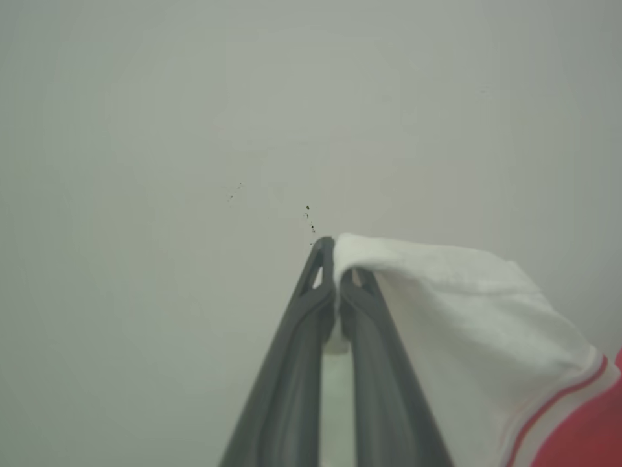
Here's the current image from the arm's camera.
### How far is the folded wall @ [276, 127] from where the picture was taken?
No folded wall visible

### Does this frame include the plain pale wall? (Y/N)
Y

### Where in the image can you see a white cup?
Can't see any white cup

